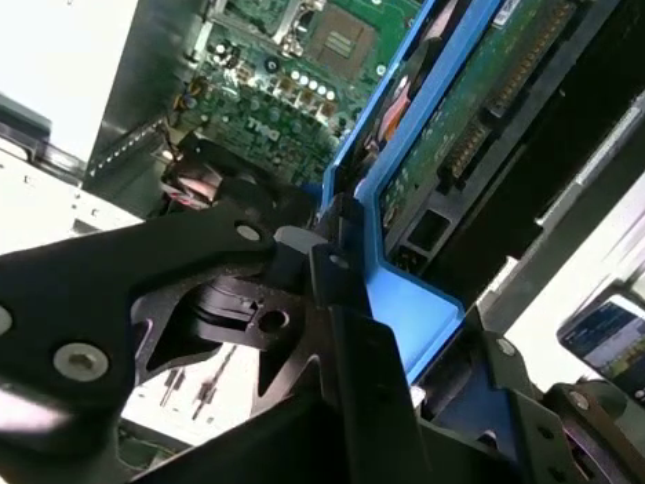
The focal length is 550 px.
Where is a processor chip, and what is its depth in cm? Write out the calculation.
Pixel: (342, 43)
Opposite edges: (315, 29), (366, 56)
Apparent size = √((366 - 315)² + (56 - 29)²) = 58 px
Physical size ≈ 4.1 cm
Distance from the camera = focal length · physical size / apparent size = 550 · 4.1 / 58 = 38.9 cm
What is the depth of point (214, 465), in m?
0.068
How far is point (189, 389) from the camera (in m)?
0.578
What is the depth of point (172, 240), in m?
0.098
